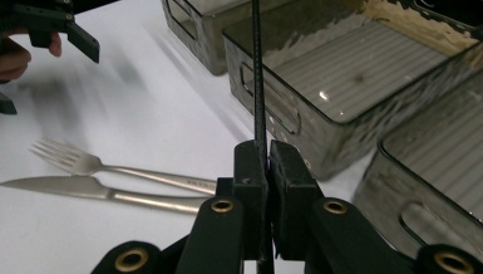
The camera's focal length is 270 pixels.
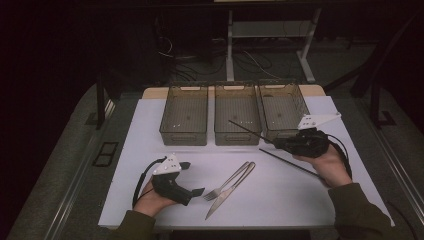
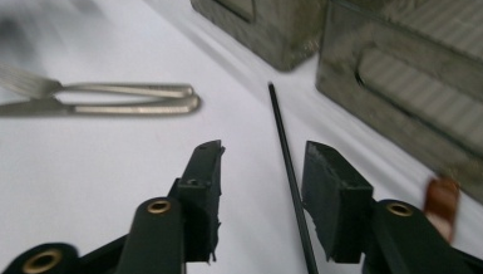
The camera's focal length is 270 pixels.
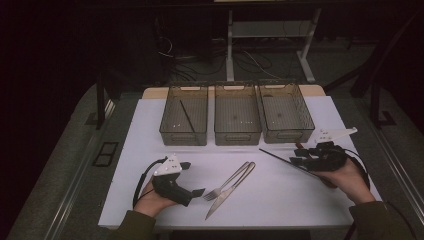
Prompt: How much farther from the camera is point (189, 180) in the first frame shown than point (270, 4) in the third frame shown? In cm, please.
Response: 5.3 cm.

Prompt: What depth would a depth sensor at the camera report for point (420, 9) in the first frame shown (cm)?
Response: 34.2 cm.

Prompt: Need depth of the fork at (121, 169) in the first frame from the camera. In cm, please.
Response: 25.6 cm.

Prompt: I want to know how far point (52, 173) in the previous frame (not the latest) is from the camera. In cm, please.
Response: 20.0 cm.

